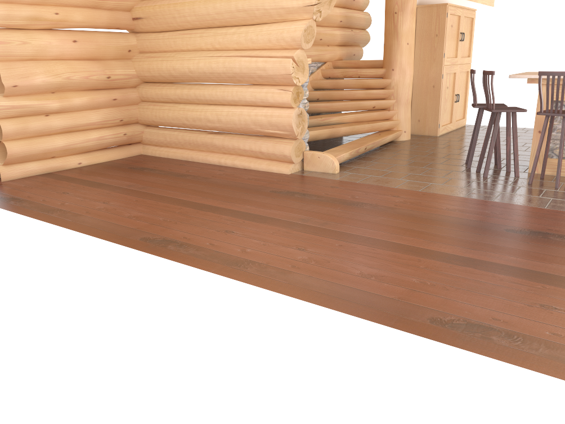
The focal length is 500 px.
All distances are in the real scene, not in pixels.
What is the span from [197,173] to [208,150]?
80 centimetres

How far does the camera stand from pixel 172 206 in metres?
5.44

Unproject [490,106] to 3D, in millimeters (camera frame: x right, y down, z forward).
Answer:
(2613, -1329, 6266)

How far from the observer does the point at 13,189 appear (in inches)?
249

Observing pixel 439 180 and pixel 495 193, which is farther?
pixel 439 180

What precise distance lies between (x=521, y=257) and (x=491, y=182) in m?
2.50

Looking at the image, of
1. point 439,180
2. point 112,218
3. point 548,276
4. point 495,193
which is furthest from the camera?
point 439,180

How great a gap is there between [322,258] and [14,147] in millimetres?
4997

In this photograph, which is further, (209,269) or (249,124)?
(249,124)

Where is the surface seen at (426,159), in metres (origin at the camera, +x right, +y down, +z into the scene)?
(2.20, -0.80, 7.59)

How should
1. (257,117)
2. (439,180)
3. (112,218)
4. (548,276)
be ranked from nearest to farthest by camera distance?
(548,276), (112,218), (439,180), (257,117)

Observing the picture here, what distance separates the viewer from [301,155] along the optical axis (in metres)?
6.97

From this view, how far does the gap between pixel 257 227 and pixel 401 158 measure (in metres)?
3.77

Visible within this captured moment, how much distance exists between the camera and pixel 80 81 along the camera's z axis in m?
7.34

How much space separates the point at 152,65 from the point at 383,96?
13.5 ft

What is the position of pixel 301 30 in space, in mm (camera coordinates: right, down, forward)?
(237, -2277, 6276)

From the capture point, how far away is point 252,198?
569cm

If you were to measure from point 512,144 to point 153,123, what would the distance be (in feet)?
20.1

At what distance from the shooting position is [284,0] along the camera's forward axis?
6.31 m

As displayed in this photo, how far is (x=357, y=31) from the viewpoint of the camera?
33.2ft

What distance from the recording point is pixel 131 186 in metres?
6.35

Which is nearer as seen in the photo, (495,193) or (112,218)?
(112,218)

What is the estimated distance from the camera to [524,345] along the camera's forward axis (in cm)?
272
